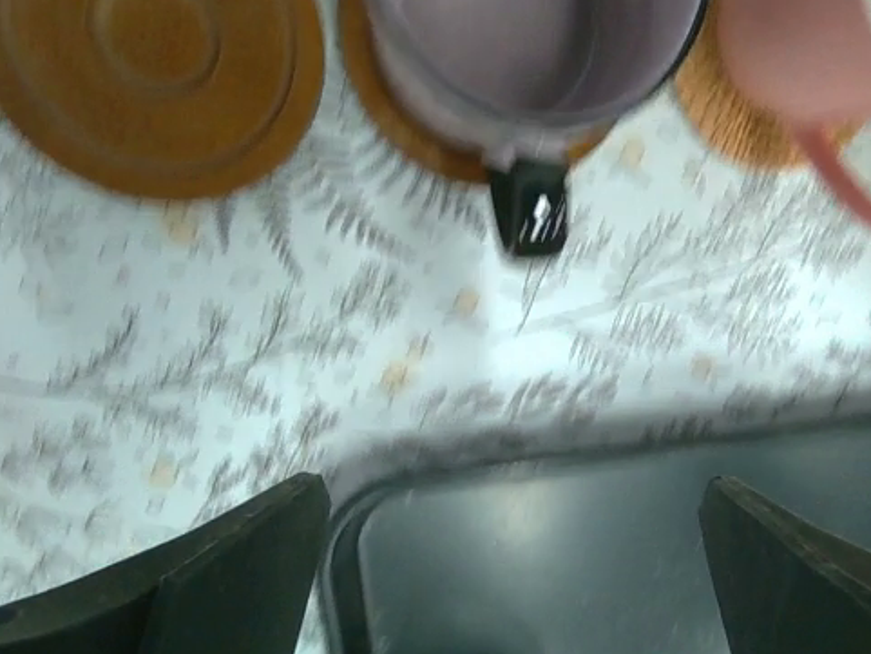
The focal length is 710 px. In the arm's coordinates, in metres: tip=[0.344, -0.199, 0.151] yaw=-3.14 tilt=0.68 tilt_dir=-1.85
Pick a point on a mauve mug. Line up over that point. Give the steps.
Mauve mug: pixel (515, 53)
Where the gripper would land: (439, 368)
Gap right in the image ≈ 0.027 m
Gap up in the image ≈ 0.115 m
Image right, in the arm's axes = (cos(yaw), sin(yaw)) = (cos(-3.14), sin(-3.14)) = (-1.000, -0.002)
Image up, in the arm's axes = (-sin(yaw), cos(yaw)) = (0.002, -1.000)
Move = gap right · image right + gap up · image up = 0.027 · (-1.000, -0.002) + 0.115 · (0.002, -1.000) = (-0.027, -0.115) m
Goal = tip + move = (0.344, -0.199) + (-0.027, -0.115) = (0.317, -0.314) m
Distance to move = √((-0.027)² + (-0.115)²) = 0.118 m
Already lined up (within 0.02 m)? 0.118 ≥ 0.02, so no
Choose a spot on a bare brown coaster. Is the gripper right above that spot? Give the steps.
Bare brown coaster: pixel (739, 131)
Where the gripper would land: (439, 368)
Gap right in the image ≈ 0.119 m
Gap up in the image ≈ 0.094 m
Image right, in the arm's axes = (cos(yaw), sin(yaw)) = (cos(-3.14), sin(-3.14)) = (-1.000, -0.002)
Image up, in the arm's axes = (-sin(yaw), cos(yaw)) = (0.002, -1.000)
Move = gap right · image right + gap up · image up = 0.119 · (-1.000, -0.002) + 0.094 · (0.002, -1.000) = (-0.119, -0.094) m
Goal = tip + move = (0.344, -0.199) + (-0.119, -0.094) = (0.225, -0.293) m
Distance to move = √((-0.119)² + (-0.094)²) = 0.152 m
Lined up (within 0.02 m)? 0.152 ≥ 0.02, so no
